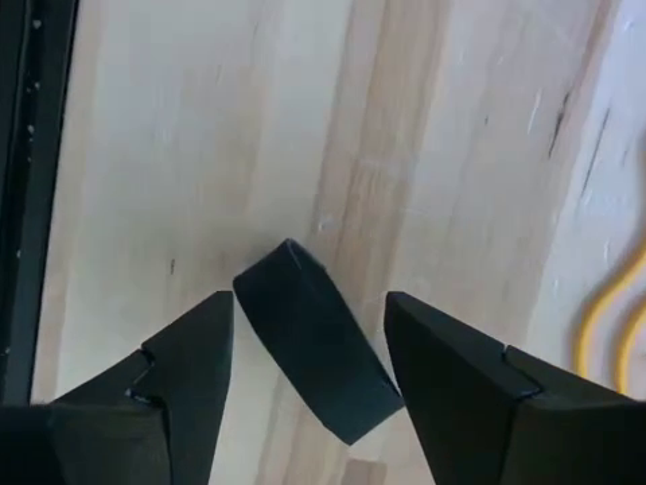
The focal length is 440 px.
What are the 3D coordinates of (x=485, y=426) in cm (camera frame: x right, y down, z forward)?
(2.5, 2.9, 7.1)

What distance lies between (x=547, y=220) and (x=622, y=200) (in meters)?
0.022

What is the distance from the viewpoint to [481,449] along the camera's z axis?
0.072 m

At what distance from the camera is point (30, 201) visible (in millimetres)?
113

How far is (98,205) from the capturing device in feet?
0.380

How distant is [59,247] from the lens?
0.116 m

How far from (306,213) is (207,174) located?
29 mm

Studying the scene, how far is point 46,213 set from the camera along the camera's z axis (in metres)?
0.115

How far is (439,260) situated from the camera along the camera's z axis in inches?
5.05

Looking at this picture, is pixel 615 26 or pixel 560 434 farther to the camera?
pixel 615 26

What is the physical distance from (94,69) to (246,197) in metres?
0.053

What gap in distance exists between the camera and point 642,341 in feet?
0.454

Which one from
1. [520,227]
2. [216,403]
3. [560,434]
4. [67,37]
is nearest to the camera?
[560,434]

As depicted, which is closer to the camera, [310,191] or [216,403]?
[216,403]

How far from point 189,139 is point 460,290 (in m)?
0.087

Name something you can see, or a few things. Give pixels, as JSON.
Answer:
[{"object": "thick black band", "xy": [318, 342]}, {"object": "yellow band", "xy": [645, 256]}]

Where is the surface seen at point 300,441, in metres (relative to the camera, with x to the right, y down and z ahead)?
(-0.007, 0.060, 0.132)

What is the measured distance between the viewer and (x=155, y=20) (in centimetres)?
11.0
